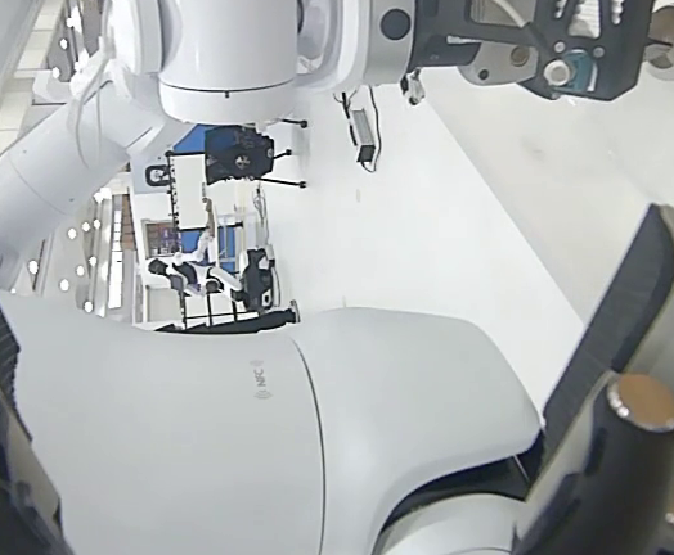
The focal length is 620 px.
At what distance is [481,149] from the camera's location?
1.430 feet

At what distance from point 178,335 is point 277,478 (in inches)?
5.93

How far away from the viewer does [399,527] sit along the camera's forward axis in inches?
19.72

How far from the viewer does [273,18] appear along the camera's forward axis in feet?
0.989

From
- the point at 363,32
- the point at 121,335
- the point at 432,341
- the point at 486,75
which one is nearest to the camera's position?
the point at 363,32

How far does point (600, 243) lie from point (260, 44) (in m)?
0.246

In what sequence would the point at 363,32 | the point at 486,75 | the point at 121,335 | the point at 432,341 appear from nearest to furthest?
the point at 363,32 < the point at 486,75 < the point at 121,335 < the point at 432,341

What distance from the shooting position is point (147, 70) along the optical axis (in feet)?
1.002

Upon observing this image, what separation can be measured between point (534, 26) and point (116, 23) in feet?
0.660

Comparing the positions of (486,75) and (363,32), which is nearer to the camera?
(363,32)

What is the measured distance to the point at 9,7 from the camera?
6551 mm

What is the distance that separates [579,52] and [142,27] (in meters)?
0.200

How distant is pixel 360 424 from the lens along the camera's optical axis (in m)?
0.496

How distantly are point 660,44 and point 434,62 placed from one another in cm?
14.6

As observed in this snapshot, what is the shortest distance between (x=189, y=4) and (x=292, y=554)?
1.282 feet

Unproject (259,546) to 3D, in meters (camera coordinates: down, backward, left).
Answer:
(0.195, -0.464, 0.051)

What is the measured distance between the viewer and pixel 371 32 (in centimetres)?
29.7

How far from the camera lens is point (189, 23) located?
0.292 m

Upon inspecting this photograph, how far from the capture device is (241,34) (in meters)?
0.299

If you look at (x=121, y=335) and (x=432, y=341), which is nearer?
(x=121, y=335)

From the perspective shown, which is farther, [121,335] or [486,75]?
[121,335]

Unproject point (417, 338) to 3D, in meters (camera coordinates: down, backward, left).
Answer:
(0.052, -0.567, -0.079)

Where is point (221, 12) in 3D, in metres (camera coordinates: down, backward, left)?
(-0.132, -0.291, 0.052)
